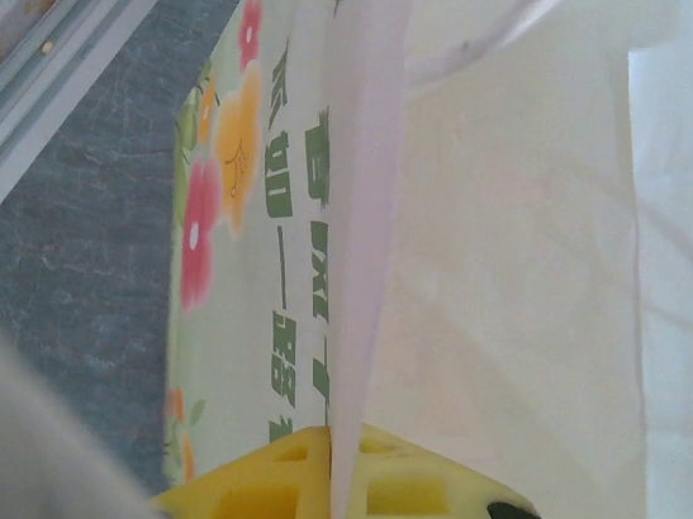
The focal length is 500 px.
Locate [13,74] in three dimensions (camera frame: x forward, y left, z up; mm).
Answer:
(373, 254, 142)

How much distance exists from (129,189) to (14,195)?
76mm

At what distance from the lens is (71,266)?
13.62 inches

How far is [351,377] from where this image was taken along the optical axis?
72mm

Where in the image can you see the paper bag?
[508, 276]

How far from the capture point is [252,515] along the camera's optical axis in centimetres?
6.9

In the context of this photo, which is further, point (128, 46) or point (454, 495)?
point (128, 46)

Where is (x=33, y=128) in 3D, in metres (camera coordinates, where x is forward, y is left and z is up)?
(0.356, 0.228, 0.096)

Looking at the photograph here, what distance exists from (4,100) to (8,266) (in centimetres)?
12.8

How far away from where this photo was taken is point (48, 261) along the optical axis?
0.342 m

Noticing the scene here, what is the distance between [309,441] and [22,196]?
1.156 feet

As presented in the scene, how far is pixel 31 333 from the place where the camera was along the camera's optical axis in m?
0.330

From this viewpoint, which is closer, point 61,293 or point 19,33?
point 61,293

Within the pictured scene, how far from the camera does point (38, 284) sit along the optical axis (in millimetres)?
337

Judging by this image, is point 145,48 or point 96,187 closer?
point 96,187

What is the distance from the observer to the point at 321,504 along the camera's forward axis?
0.063 metres

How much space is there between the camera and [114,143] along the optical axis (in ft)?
1.218

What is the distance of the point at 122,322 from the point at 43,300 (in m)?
0.053
